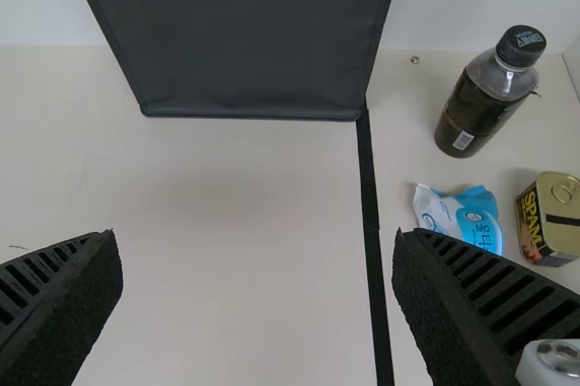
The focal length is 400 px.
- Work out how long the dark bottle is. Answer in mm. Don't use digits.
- One hundred seventy-three millimetres.
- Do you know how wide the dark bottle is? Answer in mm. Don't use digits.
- Seventy-four millimetres.
